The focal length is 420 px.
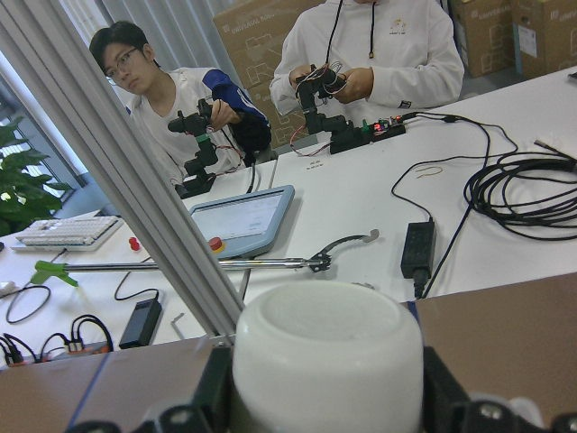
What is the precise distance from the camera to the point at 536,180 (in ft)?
2.427

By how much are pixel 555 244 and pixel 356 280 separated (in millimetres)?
306

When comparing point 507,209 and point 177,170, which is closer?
point 507,209

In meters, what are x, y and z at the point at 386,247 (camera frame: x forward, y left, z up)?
(0.751, -0.172, -0.056)

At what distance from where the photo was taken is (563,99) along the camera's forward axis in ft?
2.979

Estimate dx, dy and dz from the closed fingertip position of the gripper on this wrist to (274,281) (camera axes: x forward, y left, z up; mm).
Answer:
(625, 41, -65)

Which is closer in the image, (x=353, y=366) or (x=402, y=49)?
(x=353, y=366)

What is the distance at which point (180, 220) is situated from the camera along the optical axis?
46.7cm

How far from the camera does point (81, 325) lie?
2.795 feet

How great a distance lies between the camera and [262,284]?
790mm

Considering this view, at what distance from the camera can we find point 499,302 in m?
0.496

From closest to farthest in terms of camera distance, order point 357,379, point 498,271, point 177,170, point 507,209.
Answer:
point 357,379 → point 498,271 → point 507,209 → point 177,170

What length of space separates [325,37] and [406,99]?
0.334 metres

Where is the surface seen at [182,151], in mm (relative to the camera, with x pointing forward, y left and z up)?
(1499, 385, 234)

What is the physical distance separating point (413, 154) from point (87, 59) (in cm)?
74.5

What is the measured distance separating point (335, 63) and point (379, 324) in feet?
4.377

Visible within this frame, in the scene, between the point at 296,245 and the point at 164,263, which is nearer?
the point at 164,263

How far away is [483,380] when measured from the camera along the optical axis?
0.433 meters

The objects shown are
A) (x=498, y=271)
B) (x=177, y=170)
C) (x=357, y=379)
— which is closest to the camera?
(x=357, y=379)

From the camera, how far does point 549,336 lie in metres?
0.443

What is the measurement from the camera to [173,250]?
0.487 metres

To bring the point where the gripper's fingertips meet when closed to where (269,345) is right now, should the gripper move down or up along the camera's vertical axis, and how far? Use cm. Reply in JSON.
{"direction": "up", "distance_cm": 2.2}

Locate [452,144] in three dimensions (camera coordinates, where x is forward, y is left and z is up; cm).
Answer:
(93.2, -35.9, 15.9)

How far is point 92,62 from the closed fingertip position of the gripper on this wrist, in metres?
0.354

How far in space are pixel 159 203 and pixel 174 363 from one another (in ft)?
0.912

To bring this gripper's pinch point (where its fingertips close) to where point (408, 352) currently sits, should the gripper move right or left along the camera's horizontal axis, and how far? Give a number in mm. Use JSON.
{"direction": "right", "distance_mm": 21}

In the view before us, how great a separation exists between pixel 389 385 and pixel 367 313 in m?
0.025
